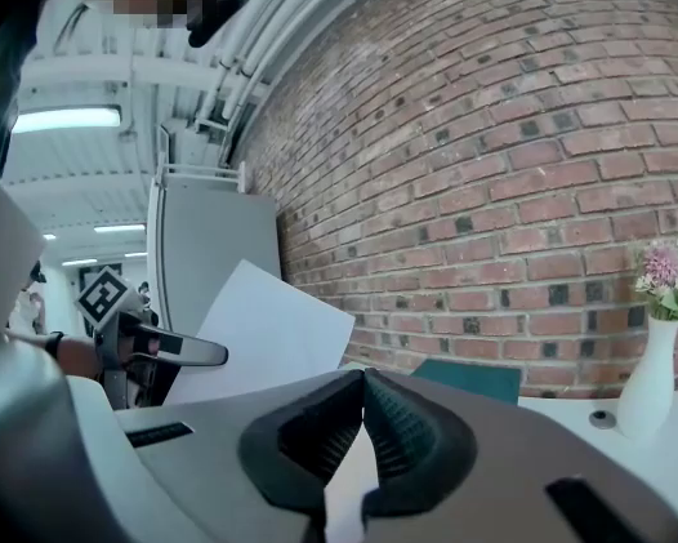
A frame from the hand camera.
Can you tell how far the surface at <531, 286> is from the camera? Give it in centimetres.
Approximately 29.3 centimetres.
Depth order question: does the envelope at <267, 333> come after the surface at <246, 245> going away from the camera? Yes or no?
No.
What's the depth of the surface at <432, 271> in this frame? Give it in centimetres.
Roughly 46.5 centimetres from the viewpoint.
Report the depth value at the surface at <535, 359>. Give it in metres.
0.281 metres from the camera.
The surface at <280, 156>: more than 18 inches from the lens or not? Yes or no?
Yes.
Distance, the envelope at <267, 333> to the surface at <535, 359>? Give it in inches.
It comes to 21.0 inches.
